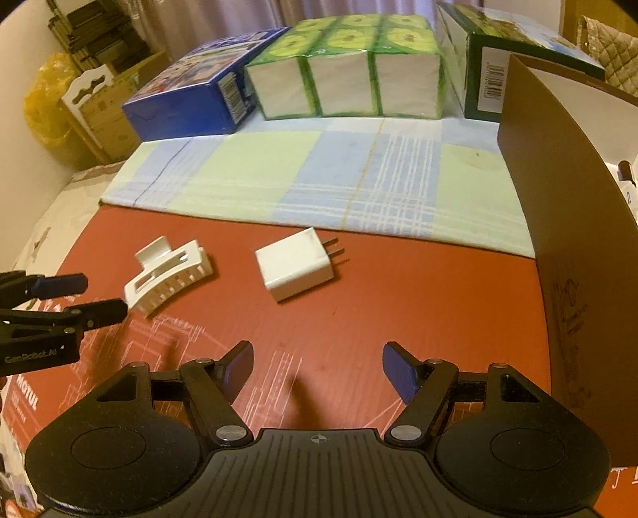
Query: Which direction, left or right, would a camera pan that heads away from the brown box at (561, 200)?
Result: Left.
Query: Stitching this image onto the left end of a panorama, would the brown box at (561, 200) sit nearer the stitch line than the far edge?
Result: Yes.
